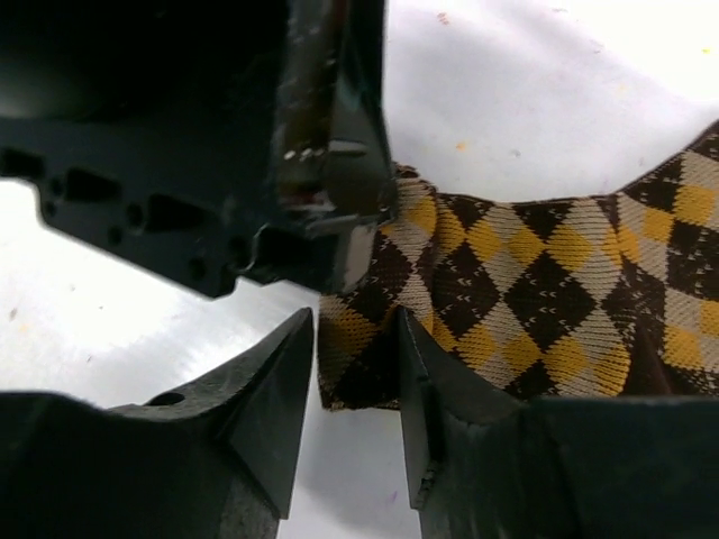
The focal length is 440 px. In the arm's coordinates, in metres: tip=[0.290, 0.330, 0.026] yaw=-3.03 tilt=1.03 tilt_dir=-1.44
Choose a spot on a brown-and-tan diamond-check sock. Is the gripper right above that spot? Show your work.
Brown-and-tan diamond-check sock: pixel (588, 294)
Where the gripper would land: (352, 321)
Offset right in the image ≈ 0.080 m
Offset up in the image ≈ 0.009 m
Image right, in the arm's axes = (cos(yaw), sin(yaw)) = (cos(-3.03), sin(-3.03)) = (-0.994, -0.111)
Image up, in the arm's axes = (-sin(yaw), cos(yaw)) = (0.111, -0.994)
Move = offset right * image right + offset up * image up = 0.080 * (-0.994, -0.111) + 0.009 * (0.111, -0.994) = (-0.079, -0.018) m
New position = tip + move = (0.290, 0.330) + (-0.079, -0.018) = (0.211, 0.312) m
Distance to move = sqrt((-0.079)^2 + (-0.018)^2) = 0.081 m
Lined up (within 0.02 m)? 0.081 >= 0.02, so no
